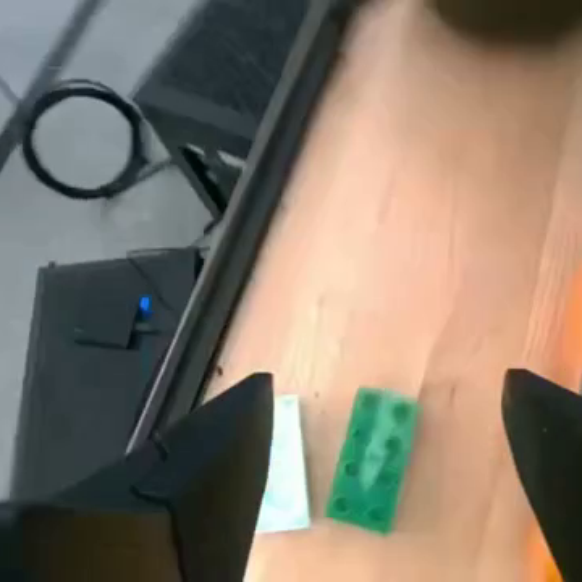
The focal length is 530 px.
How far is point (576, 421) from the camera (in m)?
0.079
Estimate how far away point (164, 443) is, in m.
0.073
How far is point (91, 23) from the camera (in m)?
1.595
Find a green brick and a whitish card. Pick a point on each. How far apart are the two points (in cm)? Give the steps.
Green brick: at (372, 461), depth ≈ 24.5 cm
Whitish card: at (285, 469), depth ≈ 25.8 cm
Offset in the image plane ≈ 4.3 cm
Depth offset = 25.8 - 24.5 = 1.3 cm
Distance = √(offset in the image plane² + depth offset²) = √(4.3² + 1.3²) = 4.5 cm
